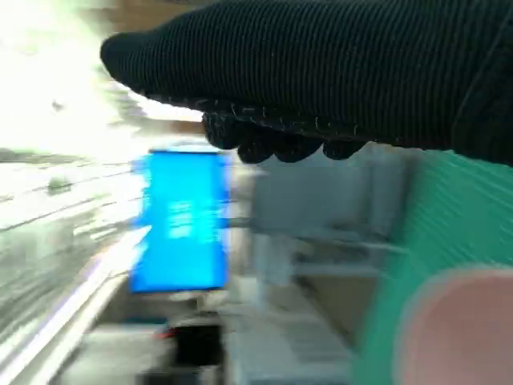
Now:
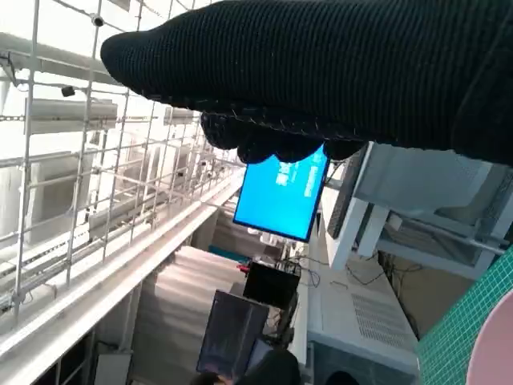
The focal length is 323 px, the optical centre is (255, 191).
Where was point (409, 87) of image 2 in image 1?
on the gripper
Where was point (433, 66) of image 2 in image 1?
on the gripper
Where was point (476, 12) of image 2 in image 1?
on the gripper
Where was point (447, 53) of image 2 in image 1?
on the gripper
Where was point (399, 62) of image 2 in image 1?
on the gripper
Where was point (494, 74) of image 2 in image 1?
on the gripper
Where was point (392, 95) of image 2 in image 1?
on the gripper
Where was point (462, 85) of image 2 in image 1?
on the gripper
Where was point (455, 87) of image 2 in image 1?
on the gripper
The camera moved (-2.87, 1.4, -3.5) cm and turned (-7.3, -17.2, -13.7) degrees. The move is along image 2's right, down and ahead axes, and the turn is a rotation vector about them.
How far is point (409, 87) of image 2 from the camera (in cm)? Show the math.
Match in image 1: it moves with the camera, so can't triangulate
Depth by eye: about 5.5 cm
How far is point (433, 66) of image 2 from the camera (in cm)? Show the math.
Match in image 1: it moves with the camera, so can't triangulate
Depth by eye: about 5.2 cm
